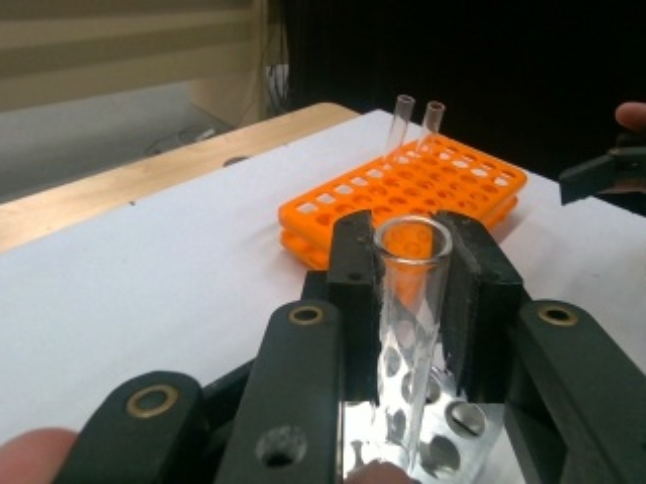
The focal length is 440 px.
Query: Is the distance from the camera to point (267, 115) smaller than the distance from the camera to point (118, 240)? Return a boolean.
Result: False
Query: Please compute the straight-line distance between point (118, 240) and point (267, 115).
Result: They're about 163.8 cm apart.
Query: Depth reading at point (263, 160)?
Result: About 51.2 cm from the camera.
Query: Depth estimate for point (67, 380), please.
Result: Maybe 27.7 cm.
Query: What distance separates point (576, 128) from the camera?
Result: 99.3 cm, roughly.
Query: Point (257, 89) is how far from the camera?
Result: It's 184.7 cm away.
